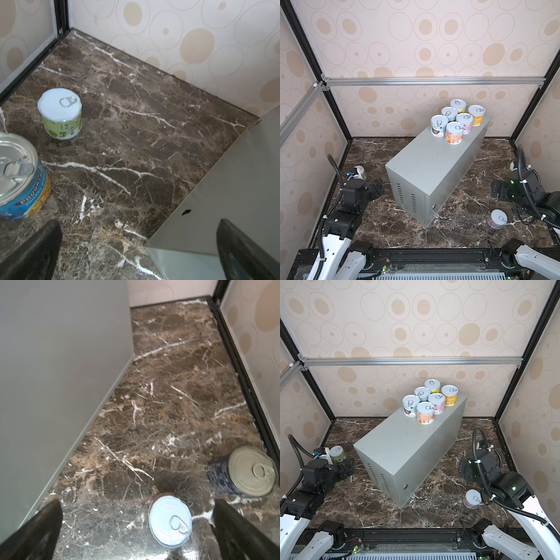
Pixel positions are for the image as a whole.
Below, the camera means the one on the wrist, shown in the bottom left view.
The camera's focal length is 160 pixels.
jaw tip to the navy can at 243,472 distance - 0.23 meters
